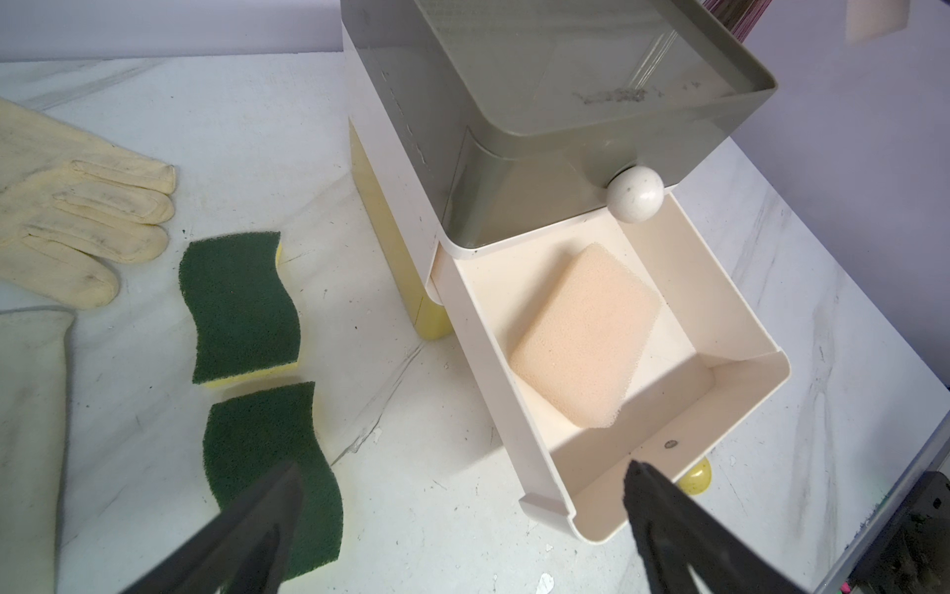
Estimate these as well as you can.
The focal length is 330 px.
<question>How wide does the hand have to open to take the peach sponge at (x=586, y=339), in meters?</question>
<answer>about 0.076 meters</answer>
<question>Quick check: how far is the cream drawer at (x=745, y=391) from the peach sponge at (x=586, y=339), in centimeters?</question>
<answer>about 12.1 centimeters</answer>
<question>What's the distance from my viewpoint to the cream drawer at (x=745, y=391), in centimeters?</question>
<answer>about 23.7 centimeters</answer>
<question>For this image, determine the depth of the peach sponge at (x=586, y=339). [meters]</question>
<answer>about 0.232 meters</answer>
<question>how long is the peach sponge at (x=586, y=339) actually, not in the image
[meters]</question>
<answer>about 0.115 meters</answer>
